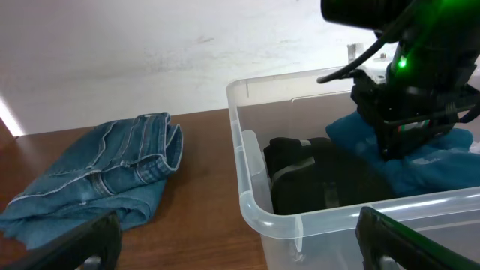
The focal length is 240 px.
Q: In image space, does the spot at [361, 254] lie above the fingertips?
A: no
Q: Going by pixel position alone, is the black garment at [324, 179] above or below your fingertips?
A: above
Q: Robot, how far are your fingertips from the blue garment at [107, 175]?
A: 27.9 centimetres
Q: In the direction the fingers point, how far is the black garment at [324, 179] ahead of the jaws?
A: 14.6 centimetres
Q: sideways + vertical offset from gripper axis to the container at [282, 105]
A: right: 6.5 centimetres; down: 5.4 centimetres
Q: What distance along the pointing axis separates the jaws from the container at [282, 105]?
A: 29.4 centimetres
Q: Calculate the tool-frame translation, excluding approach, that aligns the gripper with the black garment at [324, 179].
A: right: 9.1 centimetres; down: 8.7 centimetres
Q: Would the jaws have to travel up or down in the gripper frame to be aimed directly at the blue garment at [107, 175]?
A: down
